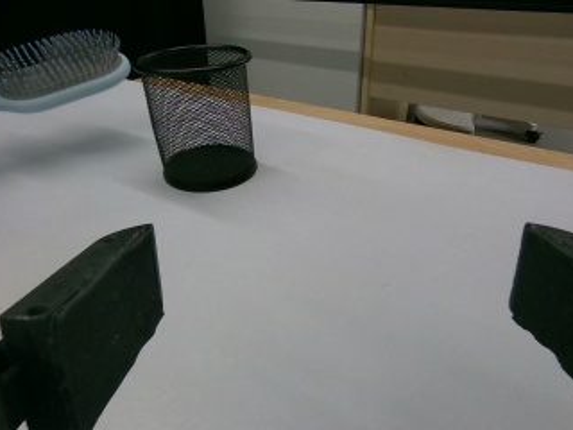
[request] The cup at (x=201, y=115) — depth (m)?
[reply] 0.289 metres
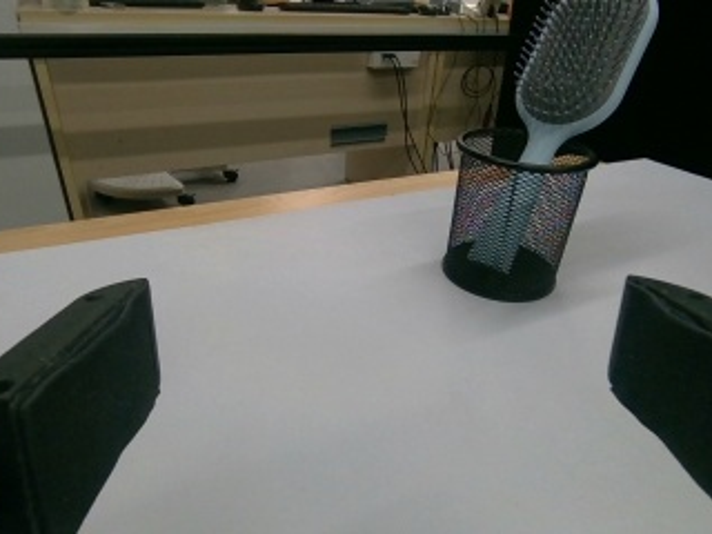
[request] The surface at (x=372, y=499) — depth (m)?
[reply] 0.199 metres
